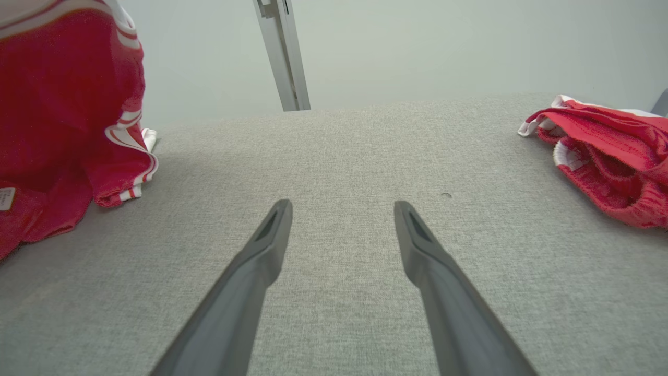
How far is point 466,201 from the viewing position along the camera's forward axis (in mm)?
200

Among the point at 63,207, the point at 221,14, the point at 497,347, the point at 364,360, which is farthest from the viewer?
the point at 221,14

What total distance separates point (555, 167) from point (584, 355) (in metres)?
0.160

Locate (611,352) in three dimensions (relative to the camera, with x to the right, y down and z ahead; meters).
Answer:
(0.137, 0.081, 0.115)

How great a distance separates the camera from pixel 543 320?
132mm

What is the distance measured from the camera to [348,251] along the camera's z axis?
17.8 centimetres

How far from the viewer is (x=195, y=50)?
0.612 m

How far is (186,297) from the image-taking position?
0.550ft

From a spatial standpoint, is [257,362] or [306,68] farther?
[306,68]

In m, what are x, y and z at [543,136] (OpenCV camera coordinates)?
(0.197, -0.047, 0.234)

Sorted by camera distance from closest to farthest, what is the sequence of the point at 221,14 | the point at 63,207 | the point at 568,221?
the point at 568,221
the point at 63,207
the point at 221,14

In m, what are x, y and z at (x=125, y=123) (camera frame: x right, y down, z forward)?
(-0.196, -0.060, 0.238)

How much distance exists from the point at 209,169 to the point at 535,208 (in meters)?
0.303

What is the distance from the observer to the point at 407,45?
58.4 cm

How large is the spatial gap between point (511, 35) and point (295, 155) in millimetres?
604

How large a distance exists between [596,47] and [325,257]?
32.10 inches

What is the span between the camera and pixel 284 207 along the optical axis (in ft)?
0.335

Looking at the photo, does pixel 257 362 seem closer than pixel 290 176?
Yes

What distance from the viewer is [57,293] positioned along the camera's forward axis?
0.605 feet

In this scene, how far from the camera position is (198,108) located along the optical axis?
2.311 ft

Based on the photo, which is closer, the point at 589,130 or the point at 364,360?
the point at 364,360

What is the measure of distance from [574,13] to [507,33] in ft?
0.475

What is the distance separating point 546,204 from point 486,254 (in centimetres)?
7.3
